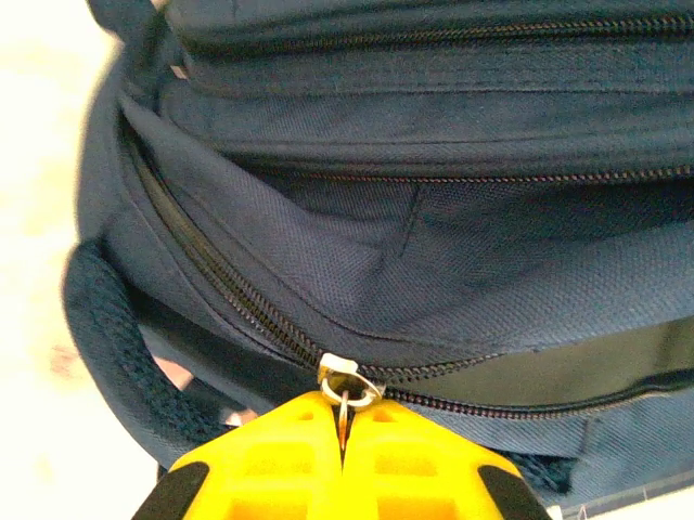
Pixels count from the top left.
What's the camera's distance to pixel x=85, y=465? -> I'd say 0.228 metres.
Could you tell me how far apart pixel x=376, y=412 and pixel x=242, y=430 really are? -> ~0.025 metres
Report the depth value at pixel x=116, y=434. -> About 0.232 metres from the camera.
Could you work out the distance between pixel x=85, y=465 and pixel x=123, y=443? -> Close to 0.022 metres.
Of the two, pixel x=242, y=430 and pixel x=106, y=447, which one is farther back? -> Pixel x=106, y=447 is further.
distance camera pixel x=376, y=412 -> 0.082 metres from the camera.
